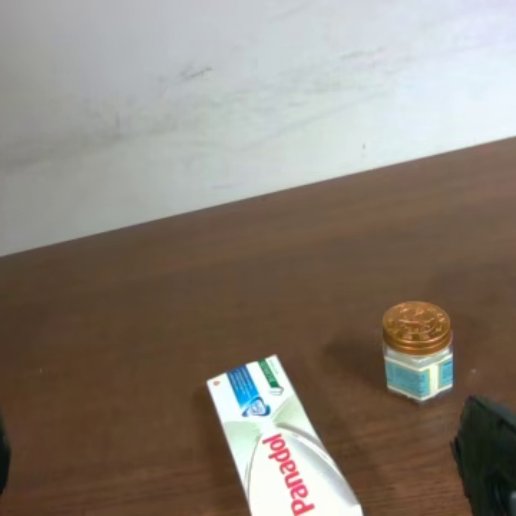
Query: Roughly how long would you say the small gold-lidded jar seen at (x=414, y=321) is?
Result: I make the small gold-lidded jar seen at (x=414, y=321) about 0.061 meters.
